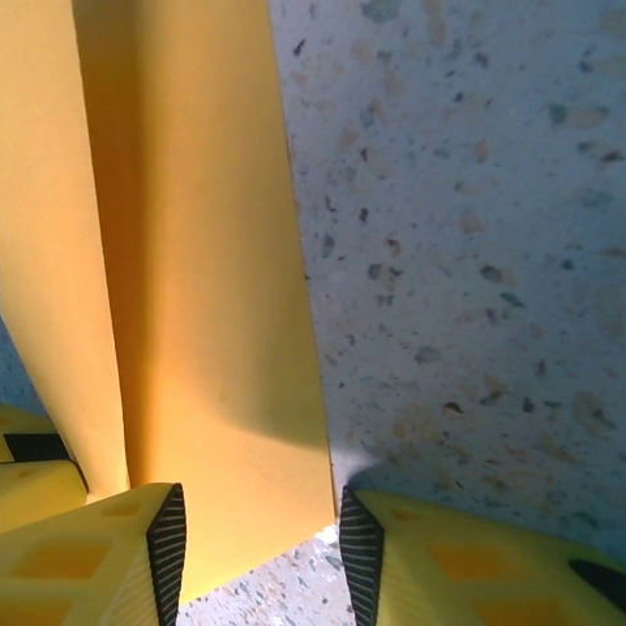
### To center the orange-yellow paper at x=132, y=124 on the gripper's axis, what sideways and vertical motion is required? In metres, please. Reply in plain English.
The alignment correction needed for the orange-yellow paper at x=132, y=124 in the tool frame is 0.023 metres left and 0.063 metres up.

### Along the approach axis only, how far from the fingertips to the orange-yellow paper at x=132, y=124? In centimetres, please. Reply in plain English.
Ignoring sideways offset, the orange-yellow paper at x=132, y=124 is ahead of the fingertips along the tool axis by 2.7 centimetres.

